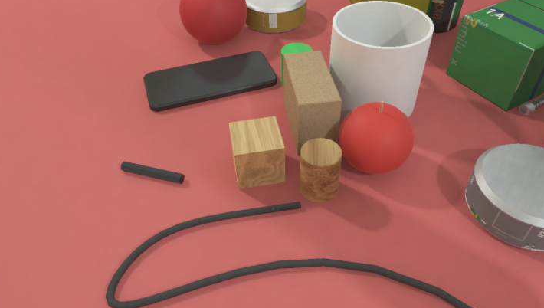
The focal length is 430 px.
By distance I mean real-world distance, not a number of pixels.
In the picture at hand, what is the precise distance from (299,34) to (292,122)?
19.5 cm

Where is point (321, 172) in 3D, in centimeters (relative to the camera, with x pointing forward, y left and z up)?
(33.4, -3.8, -1.4)

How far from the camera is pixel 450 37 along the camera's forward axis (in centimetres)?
54.1

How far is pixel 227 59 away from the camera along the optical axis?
1.657 feet

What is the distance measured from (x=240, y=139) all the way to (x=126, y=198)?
111mm

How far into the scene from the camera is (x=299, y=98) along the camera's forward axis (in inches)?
14.35

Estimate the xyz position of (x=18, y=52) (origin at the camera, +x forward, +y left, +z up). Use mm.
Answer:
(546, 321, 129)

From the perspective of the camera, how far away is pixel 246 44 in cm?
54.3

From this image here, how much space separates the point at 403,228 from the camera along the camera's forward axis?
339mm

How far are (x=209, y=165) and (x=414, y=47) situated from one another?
0.671 ft

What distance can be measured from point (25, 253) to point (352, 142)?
0.269 meters

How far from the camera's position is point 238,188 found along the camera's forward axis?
0.372 m

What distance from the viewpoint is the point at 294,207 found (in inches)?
13.85

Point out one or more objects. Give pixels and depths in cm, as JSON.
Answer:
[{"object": "bolt", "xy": [539, 102], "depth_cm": 43.1}, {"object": "box", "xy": [525, 43], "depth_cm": 39.6}, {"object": "mug", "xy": [378, 64], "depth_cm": 37.5}]

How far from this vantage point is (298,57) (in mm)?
409
